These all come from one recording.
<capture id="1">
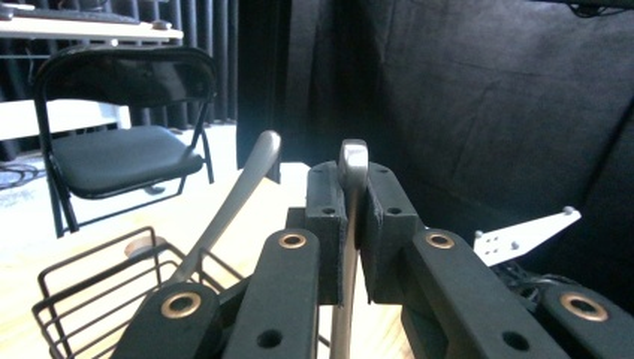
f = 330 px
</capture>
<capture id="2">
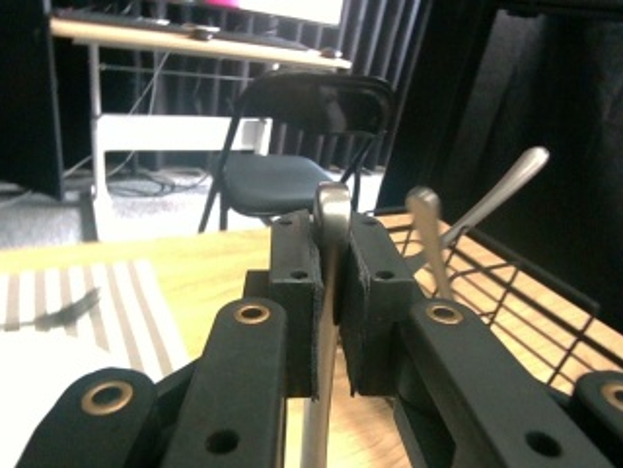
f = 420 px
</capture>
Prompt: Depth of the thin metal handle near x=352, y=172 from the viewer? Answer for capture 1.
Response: 9.2 cm

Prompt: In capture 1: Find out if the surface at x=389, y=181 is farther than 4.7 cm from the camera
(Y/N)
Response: Y

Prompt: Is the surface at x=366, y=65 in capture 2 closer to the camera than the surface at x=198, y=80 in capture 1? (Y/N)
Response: N

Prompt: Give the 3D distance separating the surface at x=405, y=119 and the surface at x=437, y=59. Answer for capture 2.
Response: 22.2 cm

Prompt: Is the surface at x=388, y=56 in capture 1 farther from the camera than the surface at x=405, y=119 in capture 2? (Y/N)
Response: N

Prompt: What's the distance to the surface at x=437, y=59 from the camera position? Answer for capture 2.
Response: 144.7 cm

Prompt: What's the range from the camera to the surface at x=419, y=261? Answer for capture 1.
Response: 6.8 cm

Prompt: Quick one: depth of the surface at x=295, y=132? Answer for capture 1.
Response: 155.9 cm

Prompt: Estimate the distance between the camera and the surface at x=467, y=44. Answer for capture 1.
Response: 103.4 cm

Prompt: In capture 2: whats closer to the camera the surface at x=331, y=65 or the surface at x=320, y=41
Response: the surface at x=331, y=65

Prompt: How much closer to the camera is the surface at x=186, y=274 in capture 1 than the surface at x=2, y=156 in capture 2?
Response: 137.9 cm

